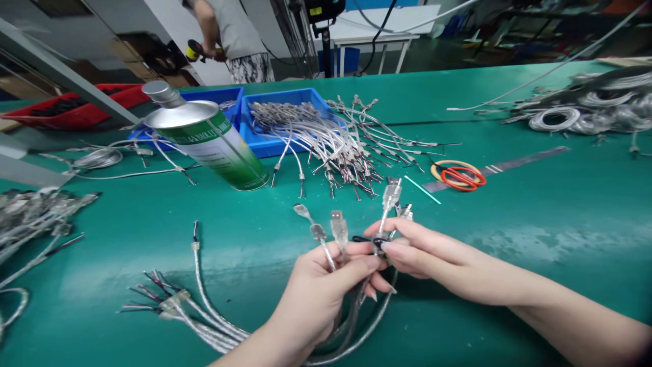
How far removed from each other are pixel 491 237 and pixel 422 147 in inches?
10.84

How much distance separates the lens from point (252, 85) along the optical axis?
3.429 feet

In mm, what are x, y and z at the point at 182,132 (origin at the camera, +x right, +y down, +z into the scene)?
(-170, -81, 188)

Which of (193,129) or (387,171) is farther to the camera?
(387,171)

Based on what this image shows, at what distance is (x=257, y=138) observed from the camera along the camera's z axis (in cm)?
43.6

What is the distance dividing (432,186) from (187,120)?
1.343ft

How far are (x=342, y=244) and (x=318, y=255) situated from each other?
29 mm

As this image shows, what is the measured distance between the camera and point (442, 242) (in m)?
0.14

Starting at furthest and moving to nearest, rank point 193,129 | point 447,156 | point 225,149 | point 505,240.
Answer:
point 447,156
point 505,240
point 225,149
point 193,129

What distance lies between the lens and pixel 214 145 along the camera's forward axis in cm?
21.6

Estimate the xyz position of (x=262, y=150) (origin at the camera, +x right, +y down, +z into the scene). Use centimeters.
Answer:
(-15.4, -10.5, 37.4)

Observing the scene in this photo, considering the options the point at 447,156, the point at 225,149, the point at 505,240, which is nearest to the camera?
the point at 225,149

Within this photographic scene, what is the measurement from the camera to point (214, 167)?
9.81 inches

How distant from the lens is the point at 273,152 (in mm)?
384

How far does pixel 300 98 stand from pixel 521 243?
733 millimetres

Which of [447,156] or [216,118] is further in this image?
[447,156]

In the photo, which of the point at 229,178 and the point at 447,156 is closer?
the point at 229,178

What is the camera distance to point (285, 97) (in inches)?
22.51

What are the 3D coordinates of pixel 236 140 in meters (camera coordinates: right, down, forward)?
(-0.140, -0.091, 0.245)

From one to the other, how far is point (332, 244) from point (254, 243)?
154mm

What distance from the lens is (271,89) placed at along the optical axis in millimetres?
1001

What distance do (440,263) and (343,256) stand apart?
85 mm

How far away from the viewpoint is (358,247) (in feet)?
0.55
